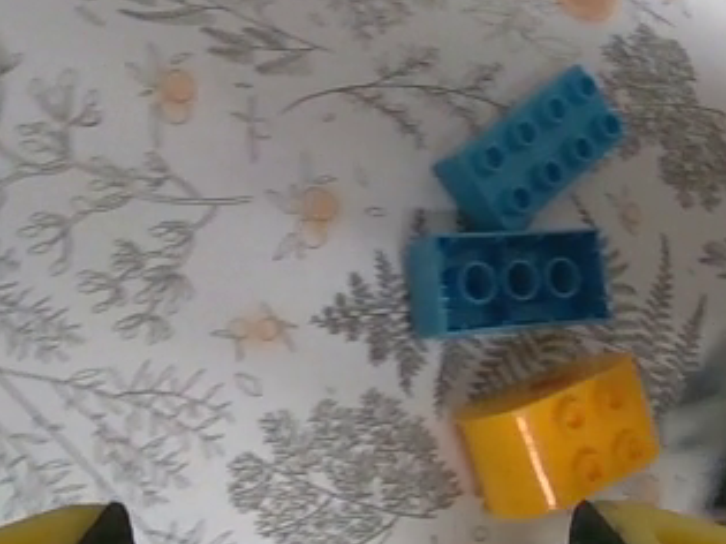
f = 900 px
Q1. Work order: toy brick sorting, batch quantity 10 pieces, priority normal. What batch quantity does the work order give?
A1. 10 pieces

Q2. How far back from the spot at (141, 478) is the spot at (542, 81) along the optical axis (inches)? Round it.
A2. 3 in

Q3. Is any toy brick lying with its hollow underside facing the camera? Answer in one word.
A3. Yes

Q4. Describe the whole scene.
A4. Three toy building bricks lie close together on a pale surface printed with plants and flowers. Two are blue, one showing its studs and the other its hollow underside, and the third is yellow-orange with a curved side. Yellow and black gripper tips show at the bottom corners.

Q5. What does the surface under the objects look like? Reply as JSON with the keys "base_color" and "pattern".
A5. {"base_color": "white", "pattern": "grey leaves and branches with small orange flowers"}

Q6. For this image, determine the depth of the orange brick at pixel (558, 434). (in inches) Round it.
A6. 11 in

